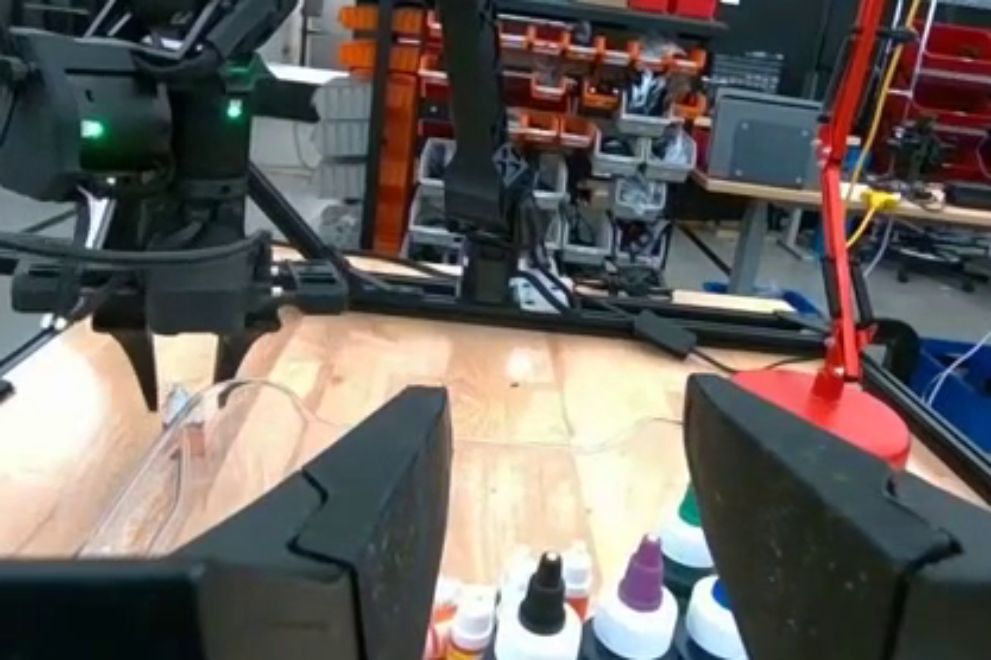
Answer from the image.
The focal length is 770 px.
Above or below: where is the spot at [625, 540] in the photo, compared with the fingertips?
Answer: below
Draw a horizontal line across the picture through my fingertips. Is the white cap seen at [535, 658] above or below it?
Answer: below
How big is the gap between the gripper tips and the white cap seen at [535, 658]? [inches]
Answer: around 6.8 inches
